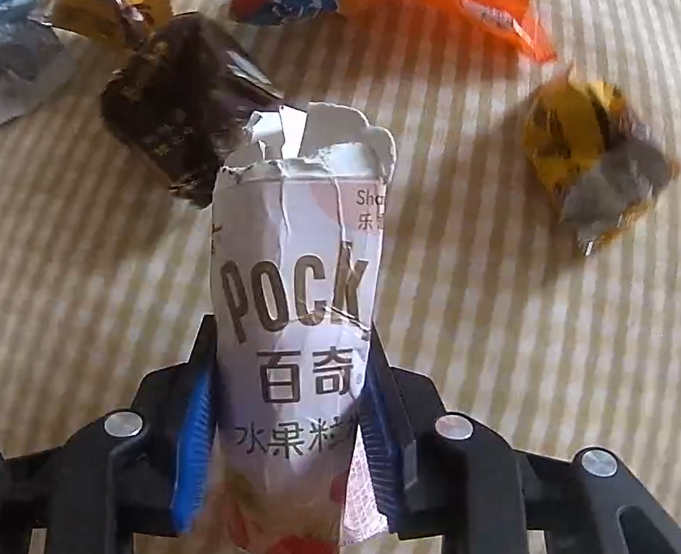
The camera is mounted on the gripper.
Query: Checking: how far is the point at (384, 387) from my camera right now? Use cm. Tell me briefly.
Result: Around 9.3 centimetres.
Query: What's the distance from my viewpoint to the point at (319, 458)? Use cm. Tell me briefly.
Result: Somewhere near 9.5 centimetres.
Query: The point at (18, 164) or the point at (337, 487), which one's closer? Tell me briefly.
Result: Going with the point at (337, 487).
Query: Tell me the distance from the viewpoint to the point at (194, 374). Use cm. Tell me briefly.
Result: 9.3 centimetres or so.
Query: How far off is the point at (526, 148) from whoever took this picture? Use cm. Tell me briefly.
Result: It's roughly 15.0 centimetres from the lens.
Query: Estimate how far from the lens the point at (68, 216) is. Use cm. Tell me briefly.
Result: Its depth is about 15.5 centimetres.
